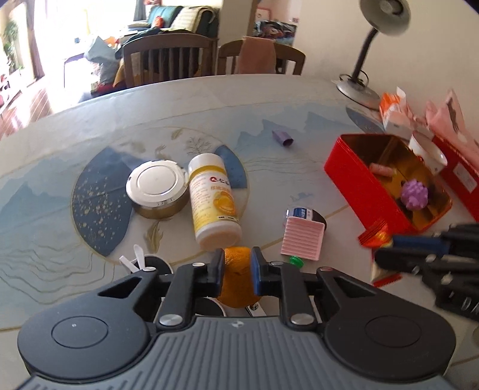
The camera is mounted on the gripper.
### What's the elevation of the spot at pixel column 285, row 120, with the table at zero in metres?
around 0.000 m

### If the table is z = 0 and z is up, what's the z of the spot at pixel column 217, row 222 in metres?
around 0.043 m

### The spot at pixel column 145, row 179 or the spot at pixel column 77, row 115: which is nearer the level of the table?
the spot at pixel column 77, row 115

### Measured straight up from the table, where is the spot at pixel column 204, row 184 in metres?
around 0.042 m

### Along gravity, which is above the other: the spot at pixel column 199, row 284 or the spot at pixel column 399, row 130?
the spot at pixel column 199, row 284

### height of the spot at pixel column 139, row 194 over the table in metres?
around 0.023 m

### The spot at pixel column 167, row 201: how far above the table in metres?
around 0.022 m

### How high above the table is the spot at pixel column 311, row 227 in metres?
around 0.020 m

